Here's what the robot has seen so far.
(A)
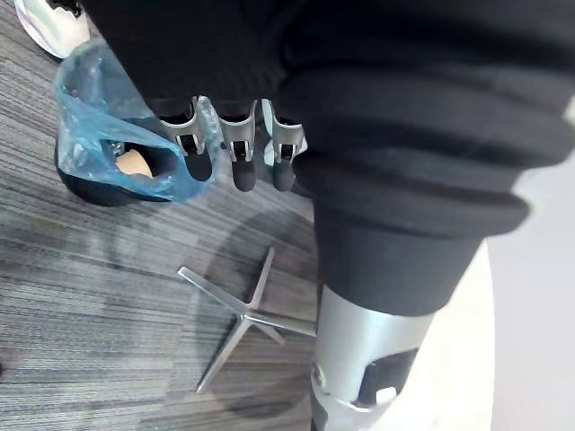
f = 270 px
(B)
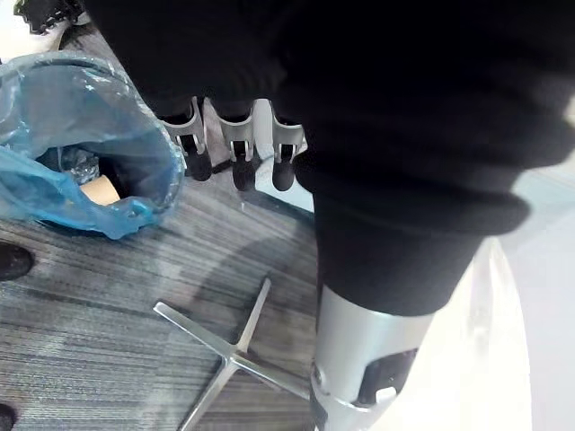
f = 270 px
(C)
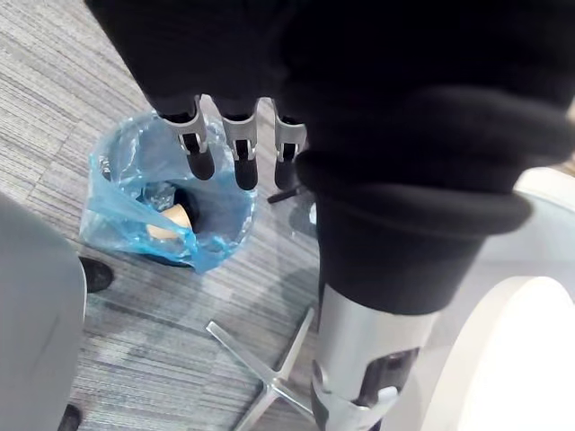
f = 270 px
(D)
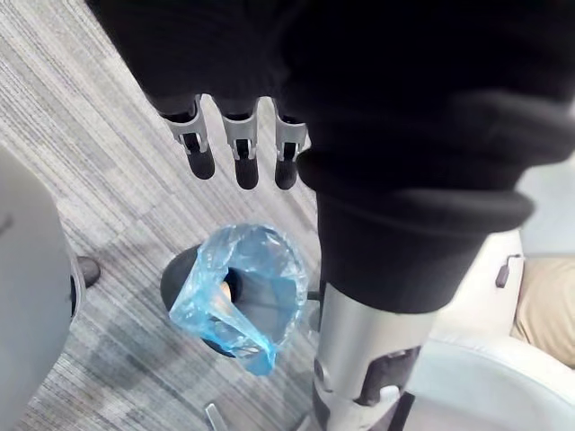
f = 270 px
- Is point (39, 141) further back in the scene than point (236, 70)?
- Yes
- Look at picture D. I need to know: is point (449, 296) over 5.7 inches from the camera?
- No
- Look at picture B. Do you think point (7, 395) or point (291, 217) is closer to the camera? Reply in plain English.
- Point (7, 395) is closer.
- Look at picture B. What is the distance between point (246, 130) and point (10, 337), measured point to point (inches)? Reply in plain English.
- I'd say 24 inches.
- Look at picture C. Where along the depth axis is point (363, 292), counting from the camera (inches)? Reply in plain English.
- It's 3 inches away.
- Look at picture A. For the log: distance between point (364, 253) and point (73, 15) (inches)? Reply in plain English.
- ~30 inches
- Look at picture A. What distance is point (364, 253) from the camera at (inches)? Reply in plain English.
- Maybe 3 inches.
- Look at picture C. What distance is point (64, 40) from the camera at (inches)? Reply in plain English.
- Somewhere near 21 inches.
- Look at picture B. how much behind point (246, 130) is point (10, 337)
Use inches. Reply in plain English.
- Roughly 13 inches farther from the camera.
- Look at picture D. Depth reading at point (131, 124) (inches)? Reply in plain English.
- Its depth is about 23 inches.
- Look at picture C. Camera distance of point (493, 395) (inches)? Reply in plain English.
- Point (493, 395) sits about 8 inches away.
